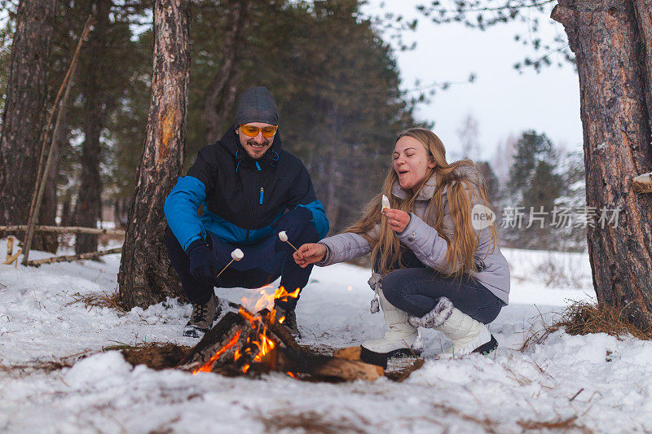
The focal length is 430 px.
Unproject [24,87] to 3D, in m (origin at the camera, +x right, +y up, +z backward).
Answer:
(-3.54, 1.52, -5.10)

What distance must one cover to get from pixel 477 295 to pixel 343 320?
1976 mm

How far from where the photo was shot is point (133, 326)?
128 inches

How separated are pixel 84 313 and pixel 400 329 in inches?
96.0

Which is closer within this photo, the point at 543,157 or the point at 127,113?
the point at 127,113

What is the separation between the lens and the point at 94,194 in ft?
25.8

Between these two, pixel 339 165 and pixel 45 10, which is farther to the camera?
pixel 339 165

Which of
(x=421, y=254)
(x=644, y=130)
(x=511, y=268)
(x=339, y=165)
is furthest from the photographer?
(x=339, y=165)

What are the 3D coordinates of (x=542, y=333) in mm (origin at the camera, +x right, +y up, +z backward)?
(1681, -905, -3369)

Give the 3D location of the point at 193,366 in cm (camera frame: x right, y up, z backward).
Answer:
(-65, -74, -213)

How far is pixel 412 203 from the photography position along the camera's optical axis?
2.95 metres

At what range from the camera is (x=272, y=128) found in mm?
3396

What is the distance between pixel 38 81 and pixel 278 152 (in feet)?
11.8

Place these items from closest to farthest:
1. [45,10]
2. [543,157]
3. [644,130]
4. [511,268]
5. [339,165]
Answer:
[644,130] < [45,10] < [511,268] < [339,165] < [543,157]

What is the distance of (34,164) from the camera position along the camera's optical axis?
521 centimetres

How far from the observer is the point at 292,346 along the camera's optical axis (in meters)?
2.46

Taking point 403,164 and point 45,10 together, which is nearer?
point 403,164

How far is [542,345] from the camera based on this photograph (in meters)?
3.00

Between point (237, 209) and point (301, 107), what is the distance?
499 inches

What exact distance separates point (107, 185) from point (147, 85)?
23.3ft

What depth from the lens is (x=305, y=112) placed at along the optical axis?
1589 cm

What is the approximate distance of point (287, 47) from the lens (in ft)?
35.1

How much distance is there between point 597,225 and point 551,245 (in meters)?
17.1
